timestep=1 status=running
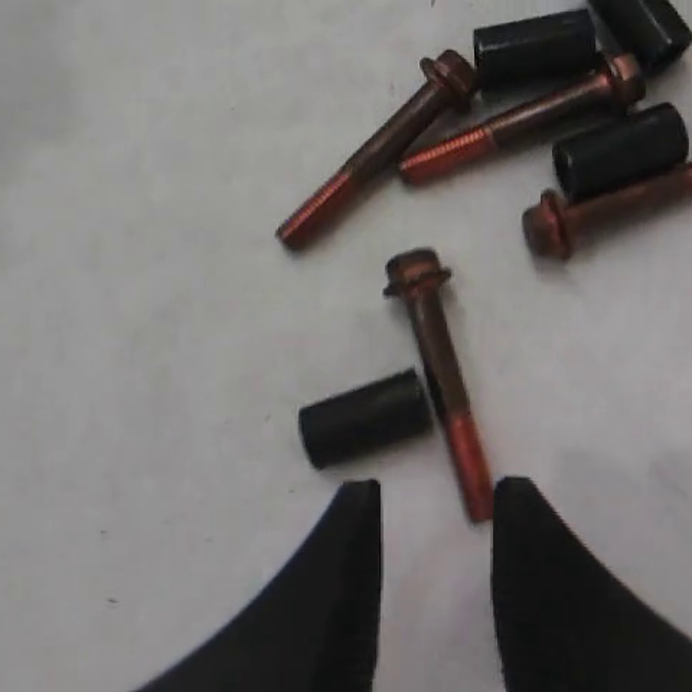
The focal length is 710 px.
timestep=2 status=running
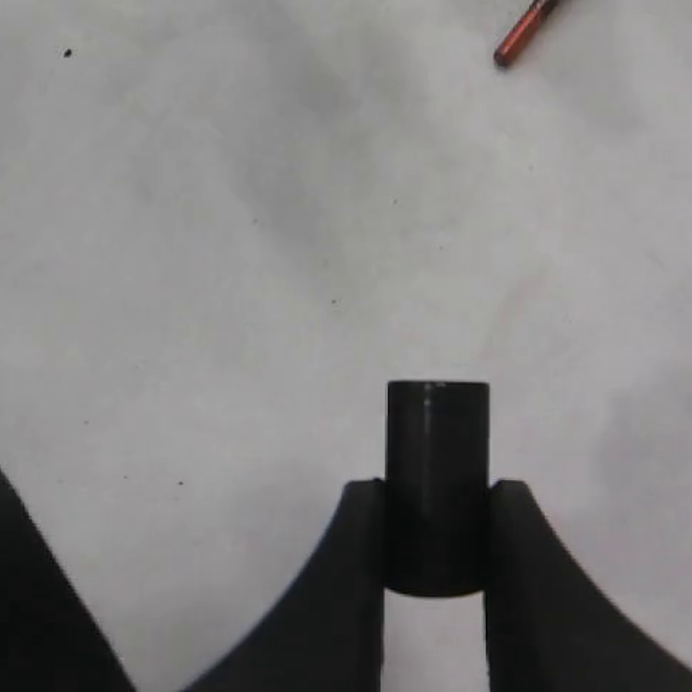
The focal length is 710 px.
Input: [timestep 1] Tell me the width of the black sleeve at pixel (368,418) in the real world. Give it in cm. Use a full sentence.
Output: The black sleeve at pixel (368,418) is roughly 1.8cm across.
